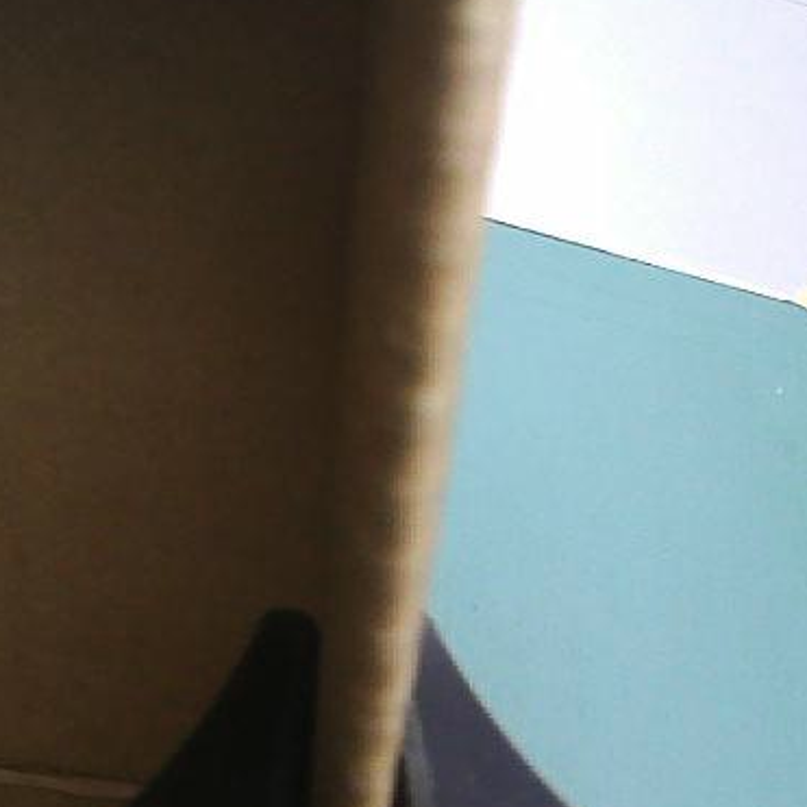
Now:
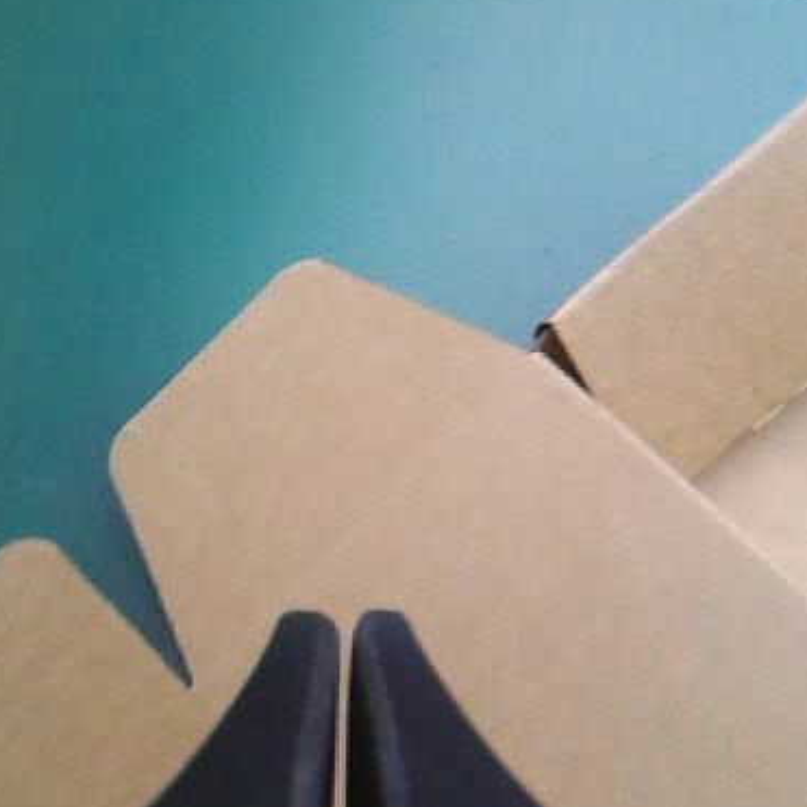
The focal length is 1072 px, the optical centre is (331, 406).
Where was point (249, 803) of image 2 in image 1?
on the gripper
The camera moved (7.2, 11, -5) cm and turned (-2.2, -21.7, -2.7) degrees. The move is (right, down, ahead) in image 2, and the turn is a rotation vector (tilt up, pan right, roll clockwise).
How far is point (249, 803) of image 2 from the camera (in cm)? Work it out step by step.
Same point in image 1: it moves with the camera, so can't triangulate
Estimated depth ≈ 8.0 cm
